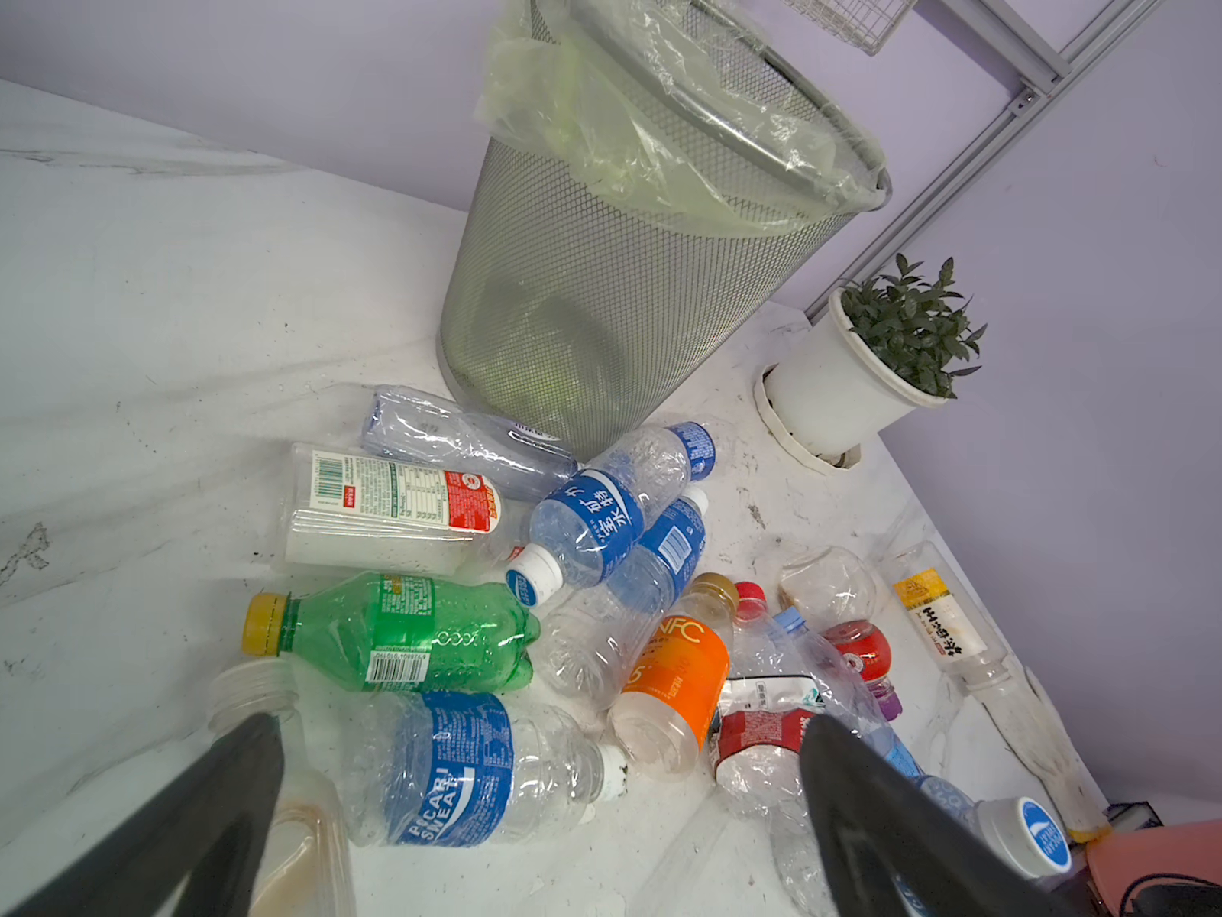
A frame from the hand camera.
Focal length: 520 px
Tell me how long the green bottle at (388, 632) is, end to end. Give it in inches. 6.2
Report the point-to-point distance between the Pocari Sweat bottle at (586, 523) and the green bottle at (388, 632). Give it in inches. 5.0
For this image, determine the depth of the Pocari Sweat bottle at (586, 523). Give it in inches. 12.5
